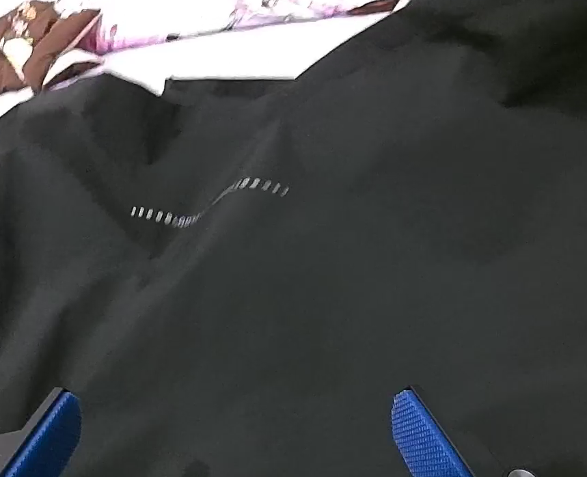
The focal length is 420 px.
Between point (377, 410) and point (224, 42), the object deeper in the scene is point (224, 42).
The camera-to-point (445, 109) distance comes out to 196 millimeters.
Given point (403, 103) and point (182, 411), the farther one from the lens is point (403, 103).
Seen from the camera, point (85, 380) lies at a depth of 183 millimeters.
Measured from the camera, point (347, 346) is 182 millimeters away.
